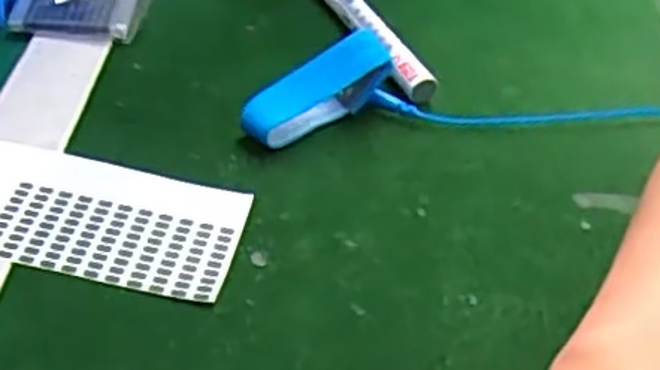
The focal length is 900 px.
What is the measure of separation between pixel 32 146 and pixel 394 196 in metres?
0.155

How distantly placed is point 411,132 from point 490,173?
0.042m

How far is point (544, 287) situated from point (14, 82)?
253 mm

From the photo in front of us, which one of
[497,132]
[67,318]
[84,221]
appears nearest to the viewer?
[67,318]

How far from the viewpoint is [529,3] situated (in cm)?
54.7

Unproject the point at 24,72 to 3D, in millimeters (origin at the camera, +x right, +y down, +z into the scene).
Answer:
(-146, -54, 418)

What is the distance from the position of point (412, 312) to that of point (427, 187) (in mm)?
77

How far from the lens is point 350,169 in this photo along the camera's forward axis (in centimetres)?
38.9

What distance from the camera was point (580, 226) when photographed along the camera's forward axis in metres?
0.388

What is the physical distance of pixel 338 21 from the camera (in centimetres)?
48.7

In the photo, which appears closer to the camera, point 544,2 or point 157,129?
point 157,129

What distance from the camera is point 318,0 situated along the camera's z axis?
498mm

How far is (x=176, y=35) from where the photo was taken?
1.499 feet

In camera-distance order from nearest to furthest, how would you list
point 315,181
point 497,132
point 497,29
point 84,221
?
point 84,221 < point 315,181 < point 497,132 < point 497,29

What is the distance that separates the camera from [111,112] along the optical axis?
1.320ft

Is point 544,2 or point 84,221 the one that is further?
point 544,2

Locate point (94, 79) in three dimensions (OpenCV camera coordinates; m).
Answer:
(-0.112, -0.050, 0.420)

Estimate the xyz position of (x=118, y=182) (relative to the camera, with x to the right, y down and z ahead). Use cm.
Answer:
(-8.7, -0.1, 36.2)

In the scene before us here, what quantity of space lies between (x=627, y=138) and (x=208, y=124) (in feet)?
0.649

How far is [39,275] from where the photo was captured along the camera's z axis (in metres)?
0.319

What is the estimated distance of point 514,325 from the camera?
33.6 centimetres

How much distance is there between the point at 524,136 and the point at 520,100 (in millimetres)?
28

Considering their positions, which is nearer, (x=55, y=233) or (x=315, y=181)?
(x=55, y=233)
